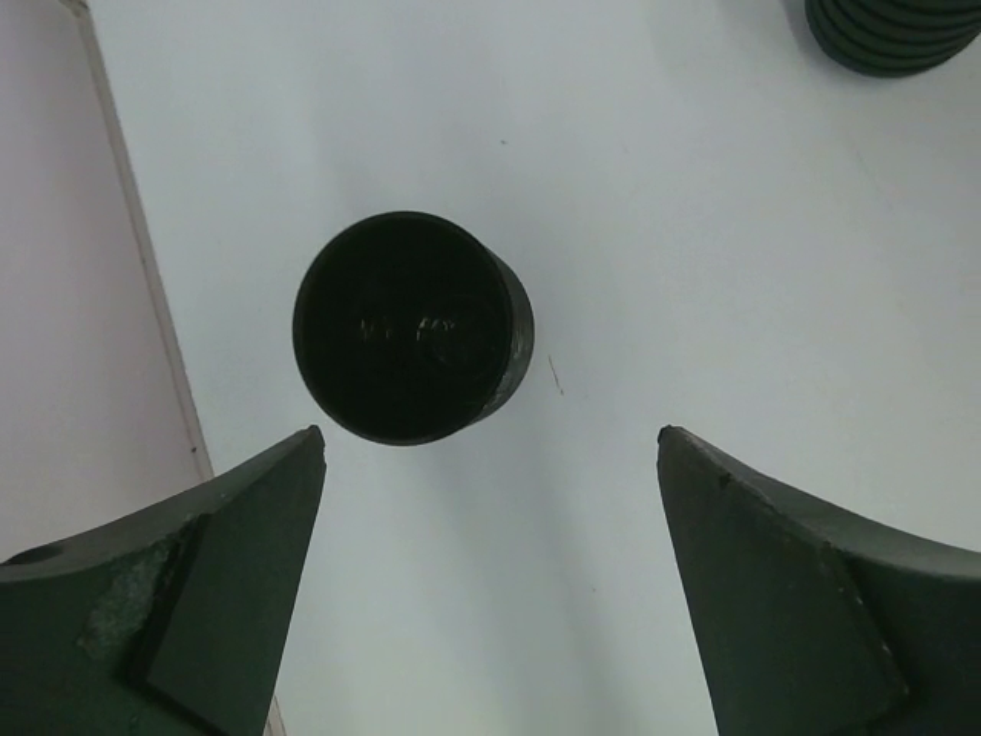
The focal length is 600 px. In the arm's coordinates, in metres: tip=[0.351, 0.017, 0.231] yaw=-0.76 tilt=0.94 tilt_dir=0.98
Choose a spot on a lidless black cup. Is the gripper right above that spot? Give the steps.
Lidless black cup: pixel (414, 322)
Spot straight below the gripper: (572, 414)
Error right in the picture: about -0.079 m
Error up in the picture: about 0.052 m
Picture right, in the arm's axes = (cos(yaw), sin(yaw)) = (cos(-0.76), sin(-0.76)) = (0.725, -0.689)
Picture up, in the arm's axes = (-sin(yaw), cos(yaw)) = (0.689, 0.725)
Move = error right * picture right + error up * picture up = -0.079 * (0.725, -0.689) + 0.052 * (0.689, 0.725) = (-0.021, 0.092) m
Goal = tip + move = (0.351, 0.017) + (-0.021, 0.092) = (0.330, 0.109) m
Length of the move = sqrt((-0.021)^2 + 0.092^2) = 0.094 m
Lined up (within 0.02 m)? 0.094 >= 0.02, so no
